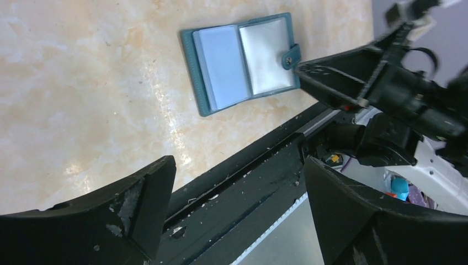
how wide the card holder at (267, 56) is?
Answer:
Looks like 99 mm.
